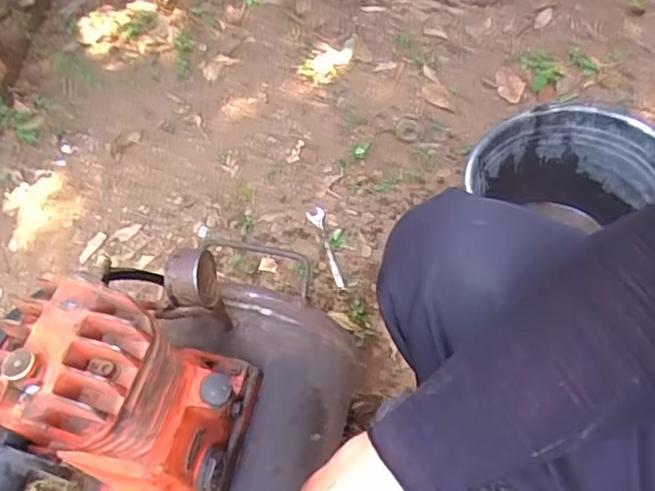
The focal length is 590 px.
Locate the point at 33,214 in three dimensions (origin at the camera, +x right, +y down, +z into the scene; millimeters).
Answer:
(-522, -54, 1049)

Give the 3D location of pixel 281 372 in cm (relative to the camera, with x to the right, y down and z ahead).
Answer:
(-4.5, 12.6, 58.8)

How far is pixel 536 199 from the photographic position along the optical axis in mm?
910

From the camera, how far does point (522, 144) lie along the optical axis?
82.9cm

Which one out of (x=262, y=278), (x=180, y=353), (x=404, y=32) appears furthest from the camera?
(x=404, y=32)

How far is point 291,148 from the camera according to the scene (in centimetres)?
107.6

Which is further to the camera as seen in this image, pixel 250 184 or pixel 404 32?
pixel 404 32

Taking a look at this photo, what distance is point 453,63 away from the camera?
1.120 m

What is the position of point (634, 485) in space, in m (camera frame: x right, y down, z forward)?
(0.186, 0.145, 0.358)

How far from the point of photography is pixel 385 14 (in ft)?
3.911

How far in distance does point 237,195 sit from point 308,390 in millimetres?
513

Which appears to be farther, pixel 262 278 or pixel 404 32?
pixel 404 32

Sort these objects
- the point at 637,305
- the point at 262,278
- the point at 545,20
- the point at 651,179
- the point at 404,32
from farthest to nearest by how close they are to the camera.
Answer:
the point at 404,32 > the point at 545,20 > the point at 262,278 > the point at 651,179 > the point at 637,305

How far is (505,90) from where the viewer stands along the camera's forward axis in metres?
1.073

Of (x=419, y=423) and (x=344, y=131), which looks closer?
(x=419, y=423)

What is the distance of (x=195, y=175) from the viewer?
41.93 inches

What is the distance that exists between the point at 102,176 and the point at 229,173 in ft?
0.761

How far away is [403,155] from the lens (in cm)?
104.9

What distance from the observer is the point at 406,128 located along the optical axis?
1.080 meters

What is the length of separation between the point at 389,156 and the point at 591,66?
0.383m

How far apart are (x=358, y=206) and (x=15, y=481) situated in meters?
0.756

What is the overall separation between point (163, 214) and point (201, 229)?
0.078m

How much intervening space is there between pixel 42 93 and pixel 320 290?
2.281ft
